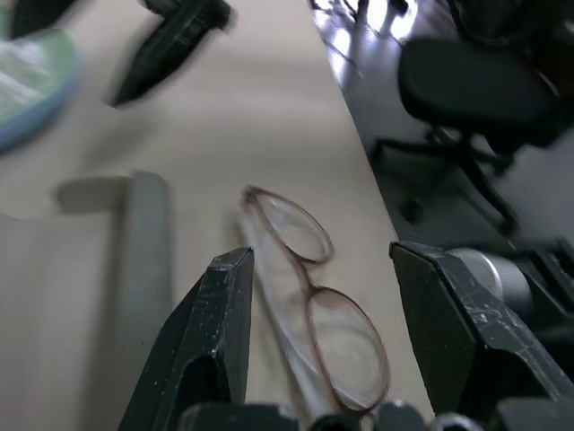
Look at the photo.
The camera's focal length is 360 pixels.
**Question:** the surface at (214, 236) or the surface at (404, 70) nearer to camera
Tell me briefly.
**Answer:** Going with the surface at (214, 236).

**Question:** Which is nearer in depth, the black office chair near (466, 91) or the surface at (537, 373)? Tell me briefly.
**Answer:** Closer: the surface at (537, 373)

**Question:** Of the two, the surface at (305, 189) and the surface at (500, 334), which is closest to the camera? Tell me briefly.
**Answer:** The surface at (500, 334) is in front.

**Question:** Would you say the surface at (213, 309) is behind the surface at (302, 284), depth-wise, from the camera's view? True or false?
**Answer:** false

